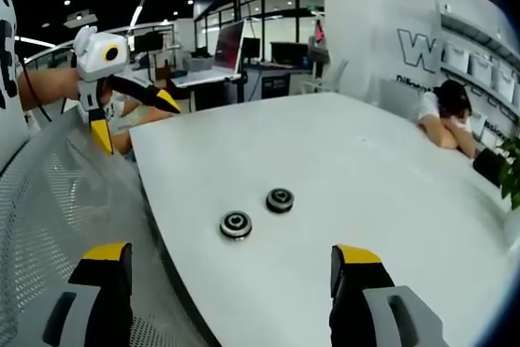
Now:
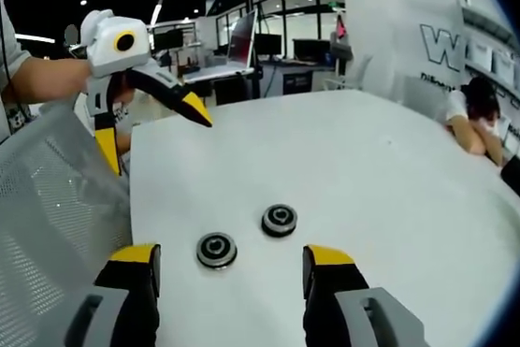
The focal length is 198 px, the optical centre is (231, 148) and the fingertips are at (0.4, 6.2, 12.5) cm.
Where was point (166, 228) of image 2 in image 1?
[184, 208]
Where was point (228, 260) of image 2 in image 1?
[246, 231]
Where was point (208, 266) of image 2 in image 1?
[230, 236]
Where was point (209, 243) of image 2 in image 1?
[230, 218]
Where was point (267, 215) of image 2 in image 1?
[271, 196]
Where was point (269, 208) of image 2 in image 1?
[272, 190]
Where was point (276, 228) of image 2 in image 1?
[278, 205]
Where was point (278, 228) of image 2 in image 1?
[280, 205]
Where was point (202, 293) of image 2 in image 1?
[225, 262]
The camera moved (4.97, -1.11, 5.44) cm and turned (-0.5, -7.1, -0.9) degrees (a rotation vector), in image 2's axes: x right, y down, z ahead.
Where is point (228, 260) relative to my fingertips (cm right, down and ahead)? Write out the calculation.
In image 1: (246, 231)
Lens distortion: noticeable, but triangulation still works here
Without the rotation = (246, 231) rotated by (0.5, 7.1, 0.9) degrees = (270, 231)
Shift in x = 270 - 228 = 42 px
Pixels from centre = 270 - 231 = 39 px
Depth = (focal length · move right - pixels from centre · move ahead) / shift = (198 · 4.97 - 39 · 5.44) / 42 = (984.06 - 212.16) / 42 = 771.9 / 42 = 18.4 cm
Right of the camera ≈ -0.4 cm
Down from the camera ≈ 11.7 cm
From the fingertips = (right, down, depth) - fingertips = (-0.4, 11.7, 18.4) - (0.4, 6.2, 12.5) = (-0.8, 5.5, 5.9) cm
Would closing now pinch that exact spot? no
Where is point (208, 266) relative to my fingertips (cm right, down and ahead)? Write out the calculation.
In image 1: (230, 236)
Lens distortion: too large to triangulate
Estimated depth ≈ 17.7 cm
Right of the camera ≈ -2.5 cm
Down from the camera ≈ 12.1 cm
From the fingertips = (right, down, depth) - fingertips = (-2.5, 12.1, 17.7) - (0.4, 6.2, 12.5) = (-2.9, 5.9, 5.2) cm
Would closing now pinch that exact spot? no
